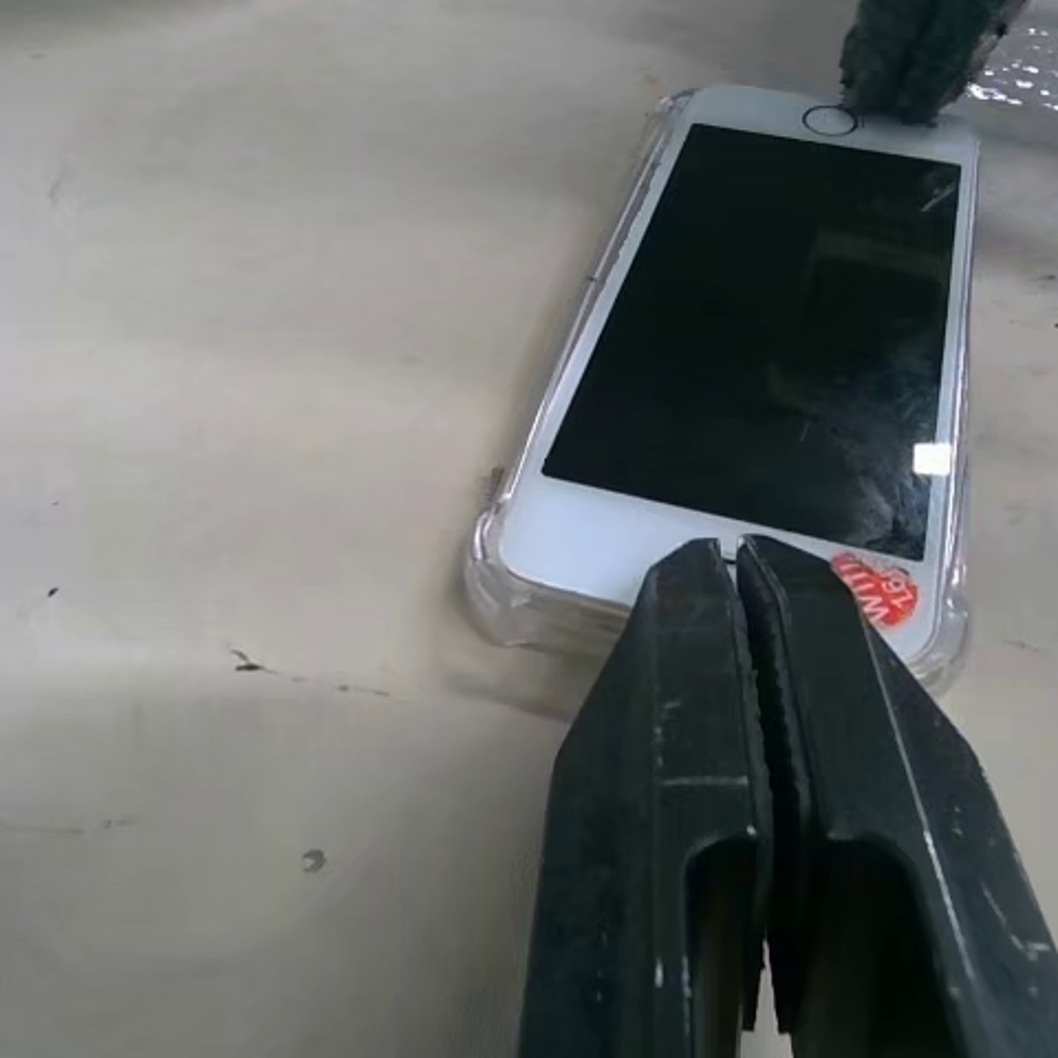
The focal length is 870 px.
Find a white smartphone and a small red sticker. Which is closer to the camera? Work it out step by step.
White smartphone: at (761, 380), depth ≈ 12.8 cm
Small red sticker: at (887, 594), depth ≈ 10.7 cm
Depths: 10.7 < 12.8
Closer to the camera: small red sticker
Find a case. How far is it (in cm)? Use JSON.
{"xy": [521, 611], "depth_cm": 10.8}
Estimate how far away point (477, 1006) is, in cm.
8.4
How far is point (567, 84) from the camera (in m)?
0.189
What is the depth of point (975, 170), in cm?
16.1
